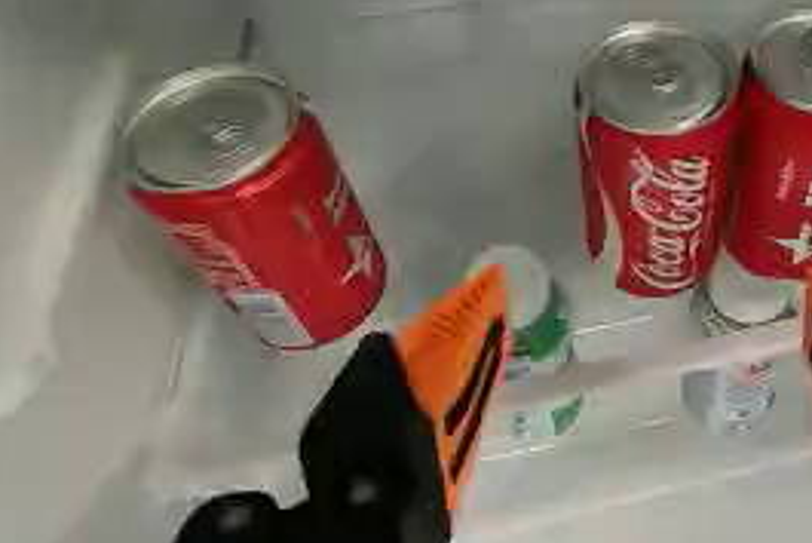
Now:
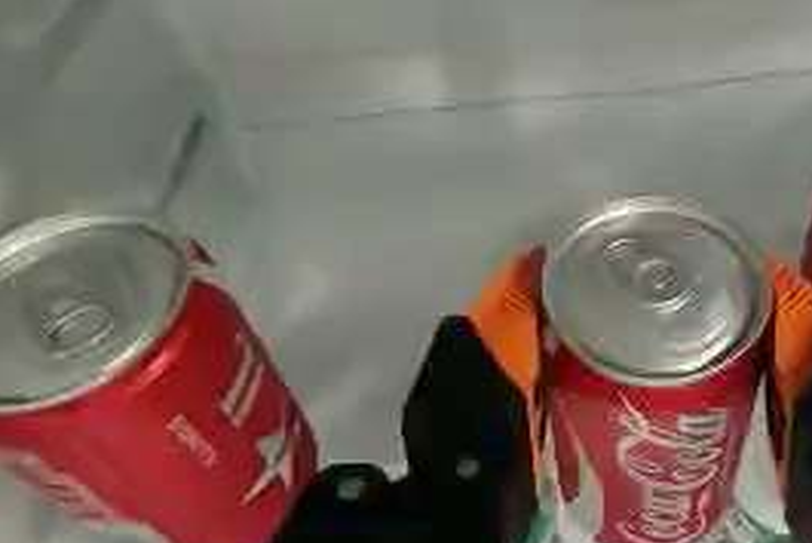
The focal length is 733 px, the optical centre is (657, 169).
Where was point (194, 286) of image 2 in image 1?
[302, 117]
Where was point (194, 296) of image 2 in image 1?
[303, 123]
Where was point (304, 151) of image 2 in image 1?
[339, 47]
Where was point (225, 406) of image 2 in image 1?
[327, 206]
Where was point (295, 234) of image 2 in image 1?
[335, 120]
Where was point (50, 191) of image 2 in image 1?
[158, 67]
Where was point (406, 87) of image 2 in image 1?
out of view
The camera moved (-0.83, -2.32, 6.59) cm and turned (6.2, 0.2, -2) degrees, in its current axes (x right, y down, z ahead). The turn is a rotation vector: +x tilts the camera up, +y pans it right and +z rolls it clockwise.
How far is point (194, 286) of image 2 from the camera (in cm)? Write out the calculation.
Same point in image 1: (302, 117)
Lens distortion: small
Corrected for the turn = (302, 117) rotated by (-6.2, -0.2, 2) degrees = (300, 184)
Shift in x = 300 - 194 = 106 px
Pixels from centre = 300 - 657 = -357 px
Depth = (focal length * move right - pixels from centre * move ahead) / shift = (733 * (-0.83) - (-357) * 6.59) / 106 = (-608.39 - (-2352.63)) / 106 = 1744.24 / 106 = 16.5 cm
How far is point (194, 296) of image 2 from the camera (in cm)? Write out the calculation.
Same point in image 1: (303, 123)
Lens distortion: small
Corrected for the turn = (303, 123) rotated by (-6.2, -0.2, 2) degrees = (301, 190)
Shift in x = 301 - 194 = 107 px
Pixels from centre = 301 - 657 = -356 px
Depth = (focal length * move right - pixels from centre * move ahead) / shift = (733 * (-0.83) - (-356) * 6.59) / 107 = (-608.39 - (-2346.04)) / 107 = 1737.65 / 107 = 16.2 cm
